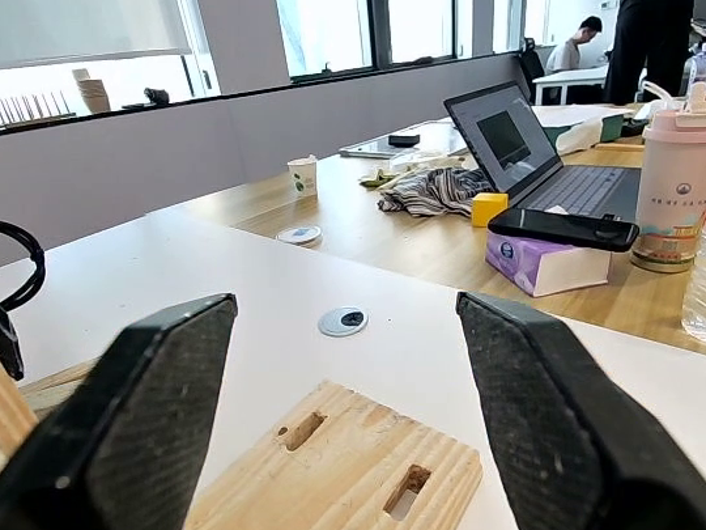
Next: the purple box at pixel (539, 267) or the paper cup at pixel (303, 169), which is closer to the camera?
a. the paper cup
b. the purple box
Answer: b
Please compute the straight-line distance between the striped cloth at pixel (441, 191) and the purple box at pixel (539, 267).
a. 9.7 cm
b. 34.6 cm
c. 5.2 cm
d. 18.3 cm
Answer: b
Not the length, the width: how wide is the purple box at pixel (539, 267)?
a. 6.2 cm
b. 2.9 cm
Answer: a
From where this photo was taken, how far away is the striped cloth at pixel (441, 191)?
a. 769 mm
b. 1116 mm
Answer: a
